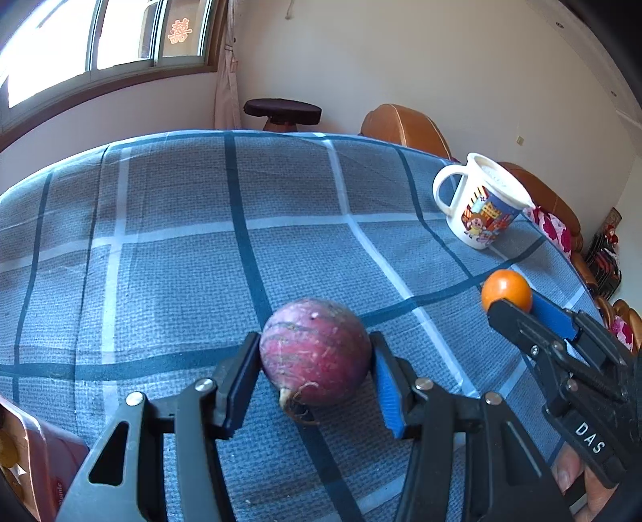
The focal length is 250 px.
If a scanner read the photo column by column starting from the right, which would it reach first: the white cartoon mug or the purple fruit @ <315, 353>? the white cartoon mug
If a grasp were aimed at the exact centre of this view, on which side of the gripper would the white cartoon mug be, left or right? right
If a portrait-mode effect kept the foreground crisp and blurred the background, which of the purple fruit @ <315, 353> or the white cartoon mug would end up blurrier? the white cartoon mug
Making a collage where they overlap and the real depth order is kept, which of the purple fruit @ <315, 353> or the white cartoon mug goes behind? the white cartoon mug
